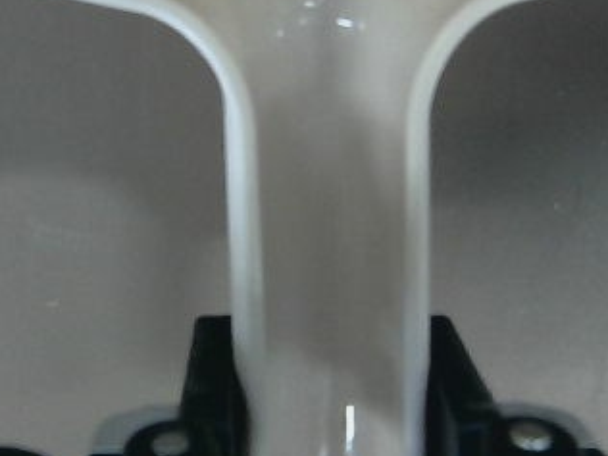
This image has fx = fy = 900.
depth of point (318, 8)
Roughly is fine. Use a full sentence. The z-distance from the camera to point (318, 8) is 15 cm.
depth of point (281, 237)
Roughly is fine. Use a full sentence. The z-distance from the camera to point (281, 237) is 15 cm.
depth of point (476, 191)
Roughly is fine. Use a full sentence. The z-distance from the camera to point (476, 191) is 21 cm.
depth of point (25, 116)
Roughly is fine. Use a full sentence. The z-distance from the camera to point (25, 116) is 20 cm.
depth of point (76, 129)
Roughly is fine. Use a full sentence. The z-distance from the camera to point (76, 129) is 20 cm.
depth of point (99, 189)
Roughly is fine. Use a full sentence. The z-distance from the camera to point (99, 189) is 21 cm.
